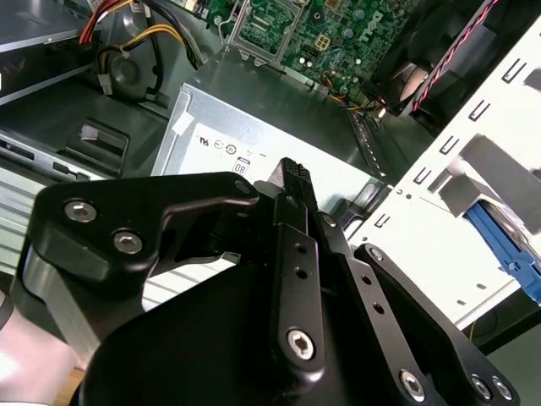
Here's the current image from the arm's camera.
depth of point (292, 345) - 0.06 metres
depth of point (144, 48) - 0.32 metres
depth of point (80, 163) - 0.22 metres
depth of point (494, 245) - 0.31 metres
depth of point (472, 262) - 0.45 metres
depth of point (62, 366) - 0.38 metres
